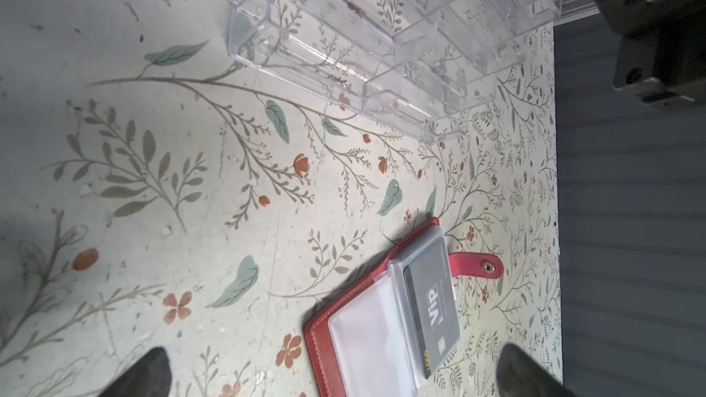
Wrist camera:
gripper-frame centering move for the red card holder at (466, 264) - Right by 12.1 centimeters, down by 11.1 centimeters.
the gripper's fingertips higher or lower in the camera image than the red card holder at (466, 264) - Lower.
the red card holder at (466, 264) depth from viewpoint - 29.5 centimeters.
